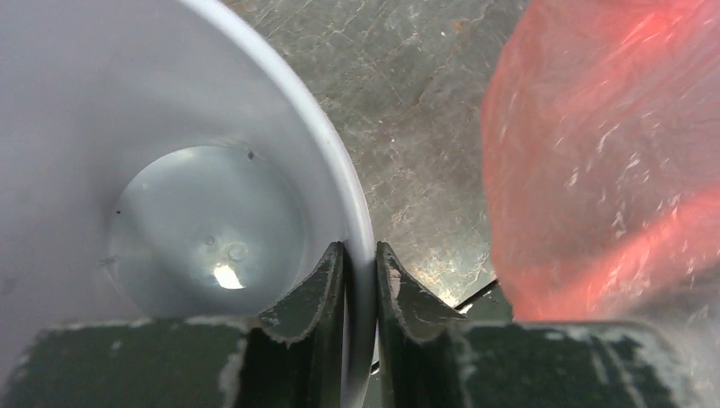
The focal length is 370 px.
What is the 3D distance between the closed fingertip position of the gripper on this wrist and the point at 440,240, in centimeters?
27.0

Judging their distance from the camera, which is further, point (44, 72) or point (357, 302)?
point (44, 72)

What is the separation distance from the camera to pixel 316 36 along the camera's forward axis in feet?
1.26

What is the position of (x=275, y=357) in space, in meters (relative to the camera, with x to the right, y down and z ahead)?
(-0.011, 0.018, 0.043)

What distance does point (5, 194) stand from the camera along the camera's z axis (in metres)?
0.17

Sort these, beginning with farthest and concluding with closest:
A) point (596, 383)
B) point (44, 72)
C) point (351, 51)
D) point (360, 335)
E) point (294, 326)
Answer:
point (351, 51) > point (44, 72) > point (360, 335) > point (294, 326) > point (596, 383)

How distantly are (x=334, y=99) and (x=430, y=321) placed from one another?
0.34 metres

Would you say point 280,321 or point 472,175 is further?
point 472,175

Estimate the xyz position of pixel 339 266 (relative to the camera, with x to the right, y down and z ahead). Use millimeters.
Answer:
(-8, 20, 118)

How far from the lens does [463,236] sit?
1.343 feet

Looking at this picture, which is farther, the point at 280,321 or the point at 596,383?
the point at 280,321

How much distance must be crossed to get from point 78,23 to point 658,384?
0.667 ft

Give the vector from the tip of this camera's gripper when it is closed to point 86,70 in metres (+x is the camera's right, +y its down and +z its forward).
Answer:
(-0.123, -0.079, 0.014)

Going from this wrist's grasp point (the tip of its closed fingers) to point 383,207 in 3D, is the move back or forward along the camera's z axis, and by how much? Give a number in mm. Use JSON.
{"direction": "forward", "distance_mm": 247}

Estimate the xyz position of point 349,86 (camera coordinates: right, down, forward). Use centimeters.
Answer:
(-1.7, -12.7, 39.1)

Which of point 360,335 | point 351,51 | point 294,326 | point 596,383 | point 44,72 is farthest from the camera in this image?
point 351,51

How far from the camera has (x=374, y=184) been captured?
1.295 ft

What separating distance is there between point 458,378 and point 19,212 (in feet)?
0.75

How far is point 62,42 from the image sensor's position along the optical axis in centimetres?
15.1

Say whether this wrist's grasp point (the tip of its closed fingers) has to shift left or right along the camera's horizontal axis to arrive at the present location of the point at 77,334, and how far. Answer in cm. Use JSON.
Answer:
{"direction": "left", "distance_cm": 2.4}

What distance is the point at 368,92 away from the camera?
0.39m

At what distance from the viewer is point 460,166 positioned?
1.342ft

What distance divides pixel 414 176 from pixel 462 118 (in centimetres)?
8.5

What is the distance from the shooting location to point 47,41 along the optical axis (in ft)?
0.49

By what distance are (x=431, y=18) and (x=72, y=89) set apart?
351mm

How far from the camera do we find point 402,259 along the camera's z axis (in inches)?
15.72
